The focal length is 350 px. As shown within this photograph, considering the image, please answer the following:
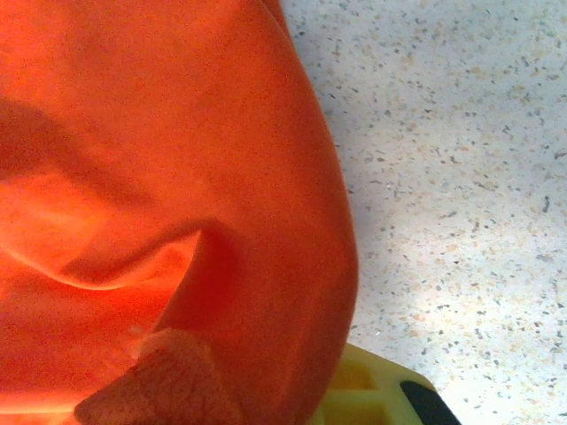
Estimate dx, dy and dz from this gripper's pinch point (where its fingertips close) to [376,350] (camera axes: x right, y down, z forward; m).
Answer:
(0.046, 0.035, 0.086)

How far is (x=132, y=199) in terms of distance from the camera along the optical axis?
18.6cm

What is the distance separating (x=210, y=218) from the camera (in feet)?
0.570

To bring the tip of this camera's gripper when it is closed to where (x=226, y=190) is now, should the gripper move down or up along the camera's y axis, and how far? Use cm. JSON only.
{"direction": "up", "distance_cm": 4.7}

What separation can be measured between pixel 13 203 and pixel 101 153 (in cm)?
5.7

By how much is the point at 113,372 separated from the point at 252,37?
186mm

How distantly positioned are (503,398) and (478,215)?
0.089 metres

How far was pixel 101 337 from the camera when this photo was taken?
0.609 ft

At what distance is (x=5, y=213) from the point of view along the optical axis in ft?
0.631

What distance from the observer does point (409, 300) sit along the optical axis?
0.176 metres

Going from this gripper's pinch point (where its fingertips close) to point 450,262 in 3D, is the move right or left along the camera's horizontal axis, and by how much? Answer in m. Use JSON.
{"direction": "right", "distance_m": 0.081}

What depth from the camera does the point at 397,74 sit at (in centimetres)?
17.8

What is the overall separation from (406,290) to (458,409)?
0.207 ft

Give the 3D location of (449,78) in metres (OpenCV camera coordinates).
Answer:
(0.083, -0.069, 0.173)

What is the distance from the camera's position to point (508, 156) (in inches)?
6.58

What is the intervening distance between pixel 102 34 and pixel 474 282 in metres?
0.236

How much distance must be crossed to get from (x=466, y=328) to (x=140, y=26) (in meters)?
0.231

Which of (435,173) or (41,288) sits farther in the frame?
(41,288)

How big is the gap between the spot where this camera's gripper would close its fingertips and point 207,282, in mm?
65

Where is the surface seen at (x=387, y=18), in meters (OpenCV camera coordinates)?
(0.054, -0.104, 0.180)

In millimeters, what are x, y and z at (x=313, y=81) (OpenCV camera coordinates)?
(15, -73, 187)

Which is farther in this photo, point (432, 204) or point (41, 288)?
point (41, 288)

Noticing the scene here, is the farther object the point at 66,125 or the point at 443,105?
the point at 66,125

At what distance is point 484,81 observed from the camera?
0.557 ft

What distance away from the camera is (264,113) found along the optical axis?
168 millimetres
